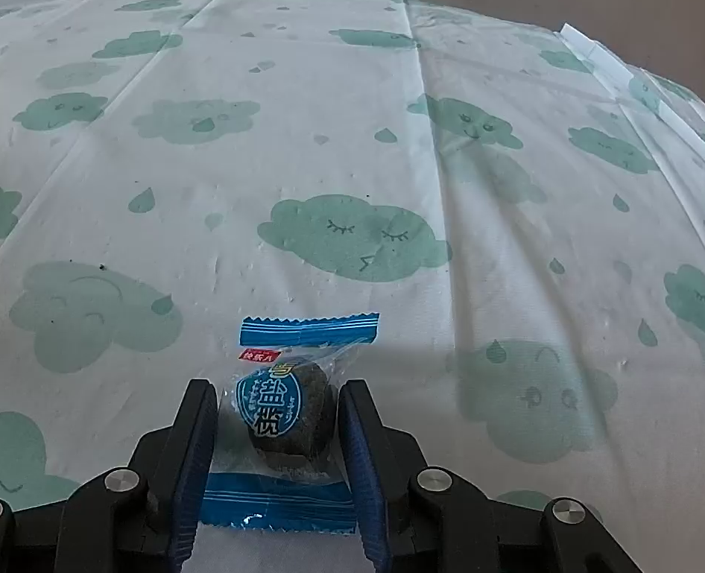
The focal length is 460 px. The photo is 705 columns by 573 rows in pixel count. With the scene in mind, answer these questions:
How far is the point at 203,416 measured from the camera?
0.329ft

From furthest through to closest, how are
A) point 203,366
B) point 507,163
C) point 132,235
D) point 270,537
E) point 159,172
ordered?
1. point 507,163
2. point 159,172
3. point 132,235
4. point 203,366
5. point 270,537

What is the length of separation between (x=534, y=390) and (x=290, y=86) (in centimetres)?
20.6

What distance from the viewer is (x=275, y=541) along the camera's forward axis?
0.343ft

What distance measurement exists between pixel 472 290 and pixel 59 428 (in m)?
0.147

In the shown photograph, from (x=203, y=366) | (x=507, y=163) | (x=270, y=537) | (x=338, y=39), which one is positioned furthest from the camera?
(x=338, y=39)

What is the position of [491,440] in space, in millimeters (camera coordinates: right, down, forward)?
(43, 46, 130)

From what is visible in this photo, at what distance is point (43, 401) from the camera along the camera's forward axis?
11.6 centimetres

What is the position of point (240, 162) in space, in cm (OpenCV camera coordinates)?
(-4.9, -5.6, 19.7)

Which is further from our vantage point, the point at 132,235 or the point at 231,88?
the point at 231,88

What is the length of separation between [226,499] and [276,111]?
192mm

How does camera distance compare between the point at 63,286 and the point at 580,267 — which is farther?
the point at 580,267

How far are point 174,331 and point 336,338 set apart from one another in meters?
0.054

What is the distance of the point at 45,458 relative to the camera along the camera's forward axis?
105 millimetres

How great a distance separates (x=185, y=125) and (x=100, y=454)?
16.8 centimetres

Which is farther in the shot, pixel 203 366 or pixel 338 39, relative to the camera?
pixel 338 39

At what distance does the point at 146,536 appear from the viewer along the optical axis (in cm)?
6.5

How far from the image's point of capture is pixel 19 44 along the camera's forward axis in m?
0.289

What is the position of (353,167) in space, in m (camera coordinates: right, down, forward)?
(0.001, -0.053, 0.203)

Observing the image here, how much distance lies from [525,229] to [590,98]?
19.7cm

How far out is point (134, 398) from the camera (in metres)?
0.123

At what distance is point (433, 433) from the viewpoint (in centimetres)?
13.0

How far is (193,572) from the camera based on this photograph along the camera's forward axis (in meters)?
0.096
